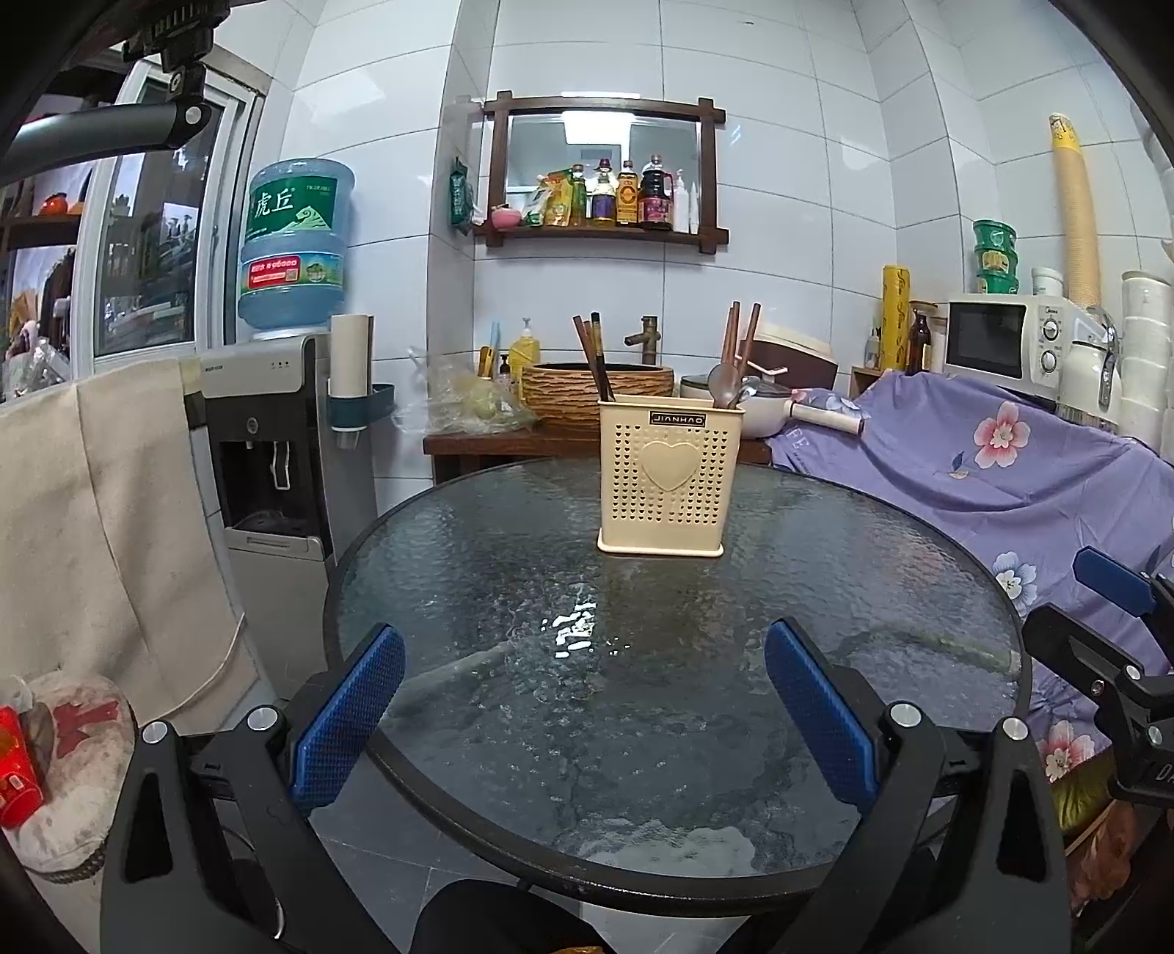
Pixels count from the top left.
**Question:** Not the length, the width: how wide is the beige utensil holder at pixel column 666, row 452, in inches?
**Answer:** 5.2 inches

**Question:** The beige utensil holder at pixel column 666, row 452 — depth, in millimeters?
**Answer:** 429 millimeters

